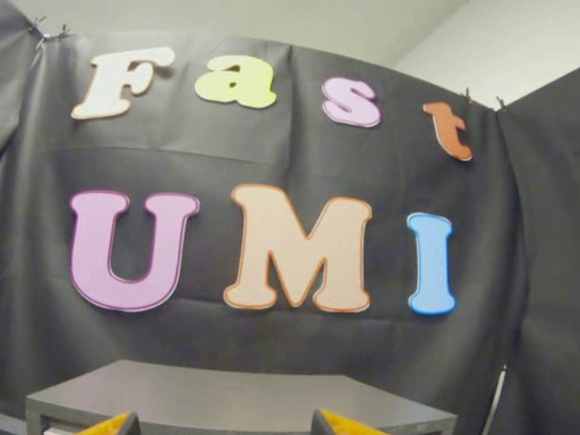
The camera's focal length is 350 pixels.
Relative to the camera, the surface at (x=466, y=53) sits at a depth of 153.5 centimetres.
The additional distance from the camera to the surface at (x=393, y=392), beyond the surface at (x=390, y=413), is 40.4 centimetres.
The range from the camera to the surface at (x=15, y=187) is 60.7 centimetres.
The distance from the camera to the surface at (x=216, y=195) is 72.0 centimetres.
